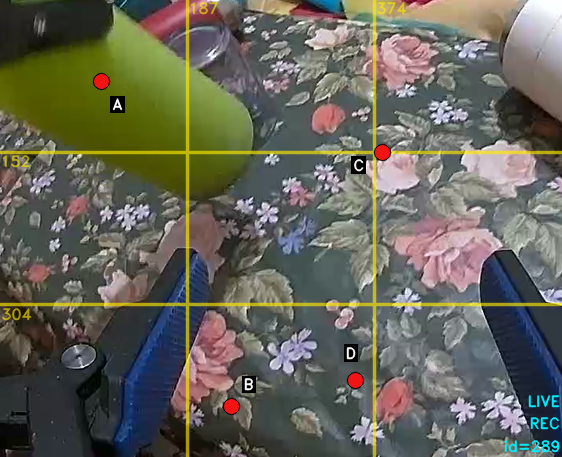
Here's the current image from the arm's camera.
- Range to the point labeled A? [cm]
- About 16.7 cm
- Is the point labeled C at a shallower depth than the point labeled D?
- No
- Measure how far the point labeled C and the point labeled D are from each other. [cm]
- About 15.1 cm
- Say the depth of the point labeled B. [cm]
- About 25.5 cm
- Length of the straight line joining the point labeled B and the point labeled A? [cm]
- About 17.8 cm
